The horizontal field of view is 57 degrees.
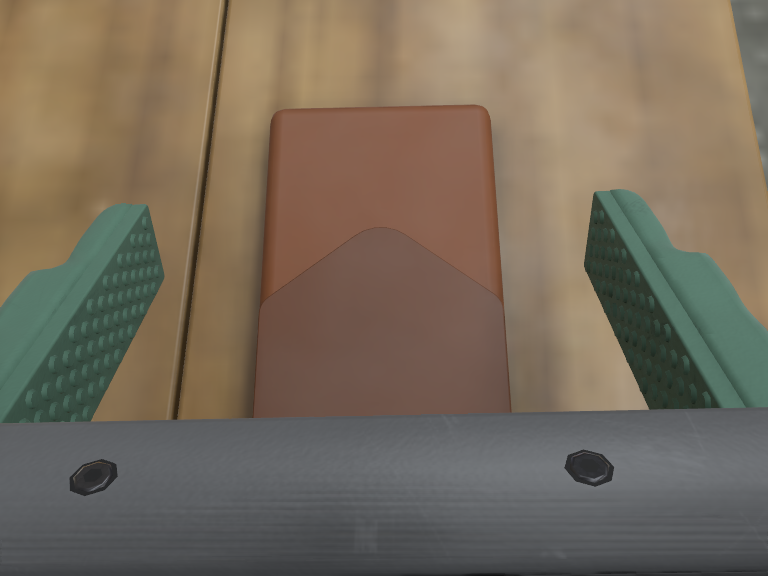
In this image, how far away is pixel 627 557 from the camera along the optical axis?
2.43 inches

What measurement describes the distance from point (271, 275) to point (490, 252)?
0.206 ft

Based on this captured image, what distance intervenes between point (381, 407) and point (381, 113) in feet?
0.301

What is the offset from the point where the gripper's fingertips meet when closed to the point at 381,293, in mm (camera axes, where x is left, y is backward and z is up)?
(-2, -32, -14)

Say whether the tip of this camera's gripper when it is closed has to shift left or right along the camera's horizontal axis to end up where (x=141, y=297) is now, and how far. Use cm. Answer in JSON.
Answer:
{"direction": "left", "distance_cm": 4.9}

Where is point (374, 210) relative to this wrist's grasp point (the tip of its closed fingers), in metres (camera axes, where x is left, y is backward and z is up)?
(0.000, -0.043, 0.010)

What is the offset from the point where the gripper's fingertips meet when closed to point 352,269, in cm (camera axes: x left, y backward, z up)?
(0.6, -3.5, -0.7)

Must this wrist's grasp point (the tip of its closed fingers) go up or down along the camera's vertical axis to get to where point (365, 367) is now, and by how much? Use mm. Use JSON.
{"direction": "down", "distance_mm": 34}

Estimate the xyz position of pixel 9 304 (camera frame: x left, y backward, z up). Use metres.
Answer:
(0.066, -0.124, -0.003)

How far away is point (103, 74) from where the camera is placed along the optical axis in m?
0.241

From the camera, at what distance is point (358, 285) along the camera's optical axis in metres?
0.197

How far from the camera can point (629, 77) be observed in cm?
23.4

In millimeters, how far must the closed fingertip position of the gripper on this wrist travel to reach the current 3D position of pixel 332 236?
42

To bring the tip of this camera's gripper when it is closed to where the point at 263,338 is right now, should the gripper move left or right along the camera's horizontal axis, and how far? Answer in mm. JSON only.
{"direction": "left", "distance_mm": 30}

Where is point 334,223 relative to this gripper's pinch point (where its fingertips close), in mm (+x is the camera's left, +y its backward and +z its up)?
(11, -41, 7)

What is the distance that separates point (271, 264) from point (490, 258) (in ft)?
0.206

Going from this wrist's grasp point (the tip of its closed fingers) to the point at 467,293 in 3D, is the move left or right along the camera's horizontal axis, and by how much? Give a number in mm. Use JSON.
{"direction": "right", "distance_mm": 26}

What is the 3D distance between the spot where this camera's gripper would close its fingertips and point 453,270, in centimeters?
4.2

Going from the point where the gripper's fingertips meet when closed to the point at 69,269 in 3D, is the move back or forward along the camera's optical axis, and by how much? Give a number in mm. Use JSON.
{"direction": "back", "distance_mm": 31}

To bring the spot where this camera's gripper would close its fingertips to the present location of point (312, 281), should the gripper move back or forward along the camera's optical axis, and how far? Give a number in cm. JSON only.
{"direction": "forward", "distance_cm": 3.4}
